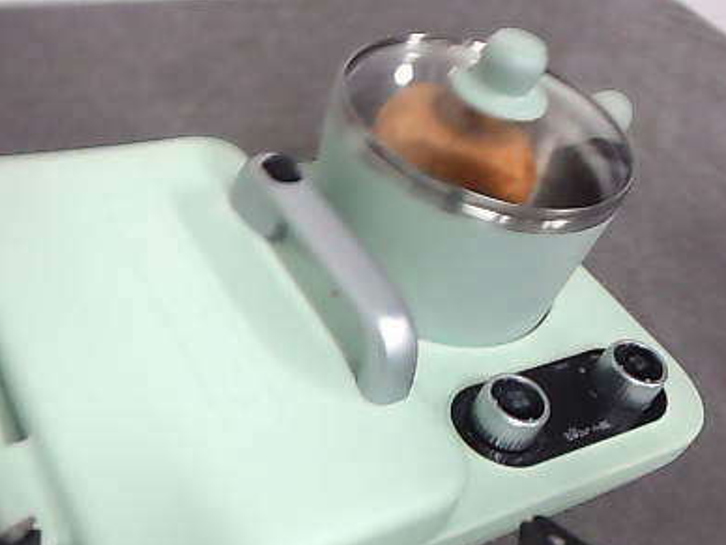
What's the end-to-end length of the lid at (485,135) (inches)? Roughly is fine. Use a full sentence. The longest visible dimension of the lid at (485,135) is 6 inches.
How far does the lid at (485,135) sit from the knob at (511,409) (inches)? Roughly is fine. Use a full sentence. The vector from the knob at (511,409) to the lid at (485,135) has a length of 5 inches.
